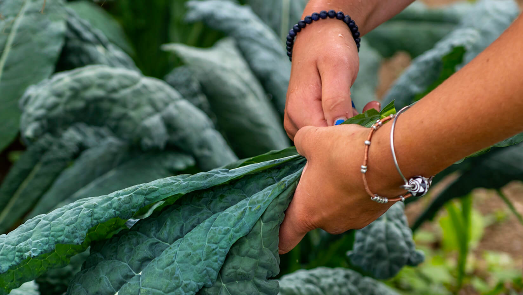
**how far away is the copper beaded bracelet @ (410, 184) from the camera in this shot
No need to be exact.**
Roughly 46 cm from the viewpoint.

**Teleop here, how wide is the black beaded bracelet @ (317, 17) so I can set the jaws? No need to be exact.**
I'd put it at 7 cm.

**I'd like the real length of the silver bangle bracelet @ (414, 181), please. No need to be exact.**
It measures roughly 6 cm.

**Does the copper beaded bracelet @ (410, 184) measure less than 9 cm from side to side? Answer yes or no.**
Yes.

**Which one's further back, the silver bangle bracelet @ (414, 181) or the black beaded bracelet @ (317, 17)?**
Farther: the black beaded bracelet

